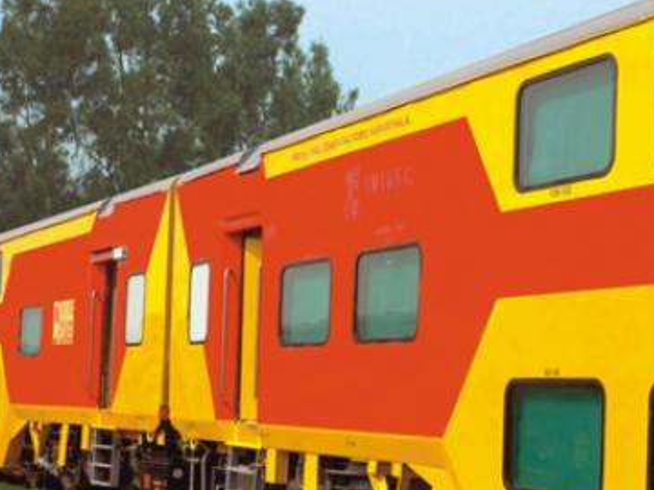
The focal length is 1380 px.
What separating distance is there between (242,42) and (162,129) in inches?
201

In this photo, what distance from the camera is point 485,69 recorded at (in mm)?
10397

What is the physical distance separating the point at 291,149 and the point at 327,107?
152ft

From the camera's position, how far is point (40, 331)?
20974 mm

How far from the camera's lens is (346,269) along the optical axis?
40.0 feet

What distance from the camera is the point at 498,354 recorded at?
387 inches

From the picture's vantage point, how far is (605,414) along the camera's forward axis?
8681 mm

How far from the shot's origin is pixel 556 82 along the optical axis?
31.5ft

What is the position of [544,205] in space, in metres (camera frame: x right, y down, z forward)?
(1.49, -0.27, 9.50)

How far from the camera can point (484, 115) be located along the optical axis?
406 inches

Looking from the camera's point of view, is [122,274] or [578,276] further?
[122,274]

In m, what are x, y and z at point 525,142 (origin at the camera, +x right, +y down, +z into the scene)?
(1.41, -0.73, 9.84)

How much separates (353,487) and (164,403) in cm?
469

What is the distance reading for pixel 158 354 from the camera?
1697 cm

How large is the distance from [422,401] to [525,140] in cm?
231

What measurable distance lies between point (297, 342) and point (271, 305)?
0.68 metres

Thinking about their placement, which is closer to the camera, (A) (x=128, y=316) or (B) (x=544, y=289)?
(B) (x=544, y=289)

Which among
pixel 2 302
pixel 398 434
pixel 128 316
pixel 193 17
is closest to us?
pixel 398 434

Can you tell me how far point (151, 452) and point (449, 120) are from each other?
8.54 m

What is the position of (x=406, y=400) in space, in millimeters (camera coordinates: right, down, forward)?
(635, 1250, 11086)

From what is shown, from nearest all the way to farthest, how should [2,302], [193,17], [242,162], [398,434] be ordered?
[398,434], [242,162], [2,302], [193,17]

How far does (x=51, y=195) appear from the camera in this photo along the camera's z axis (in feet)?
186
